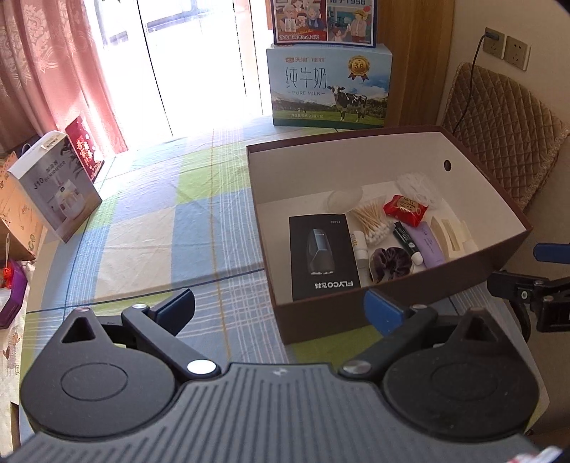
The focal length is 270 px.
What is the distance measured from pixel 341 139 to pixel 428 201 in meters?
0.174

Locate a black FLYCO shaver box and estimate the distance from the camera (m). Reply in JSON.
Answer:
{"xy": [322, 256], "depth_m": 0.297}

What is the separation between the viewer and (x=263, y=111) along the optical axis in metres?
1.571

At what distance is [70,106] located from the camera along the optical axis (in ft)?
3.191

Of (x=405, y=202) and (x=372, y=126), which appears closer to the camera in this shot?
(x=405, y=202)

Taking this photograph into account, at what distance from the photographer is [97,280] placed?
34.2 cm

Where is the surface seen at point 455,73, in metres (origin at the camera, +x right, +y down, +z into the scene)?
(0.529, -0.460, 0.569)

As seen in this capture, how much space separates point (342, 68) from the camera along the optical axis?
455mm

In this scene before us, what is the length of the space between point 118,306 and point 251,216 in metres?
0.244

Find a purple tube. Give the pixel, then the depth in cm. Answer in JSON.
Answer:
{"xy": [427, 244], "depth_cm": 32.0}

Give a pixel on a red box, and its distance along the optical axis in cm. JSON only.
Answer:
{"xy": [85, 149], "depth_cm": 46.8}

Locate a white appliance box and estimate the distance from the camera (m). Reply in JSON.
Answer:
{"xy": [57, 185], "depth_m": 0.347}

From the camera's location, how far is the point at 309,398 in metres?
0.050

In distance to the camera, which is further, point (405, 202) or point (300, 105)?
point (300, 105)

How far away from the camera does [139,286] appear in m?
0.335

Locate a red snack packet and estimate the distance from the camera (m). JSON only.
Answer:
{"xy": [406, 210], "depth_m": 0.358}

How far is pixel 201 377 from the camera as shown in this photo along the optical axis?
0.189ft

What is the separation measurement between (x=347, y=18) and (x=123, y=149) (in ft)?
4.326

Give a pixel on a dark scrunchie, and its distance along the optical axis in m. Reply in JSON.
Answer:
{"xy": [390, 261], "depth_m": 0.298}

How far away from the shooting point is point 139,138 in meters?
1.330

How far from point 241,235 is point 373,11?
0.499m

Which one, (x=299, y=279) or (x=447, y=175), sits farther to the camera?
(x=447, y=175)

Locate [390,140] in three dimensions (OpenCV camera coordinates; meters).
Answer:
(0.168, -0.132, 0.363)
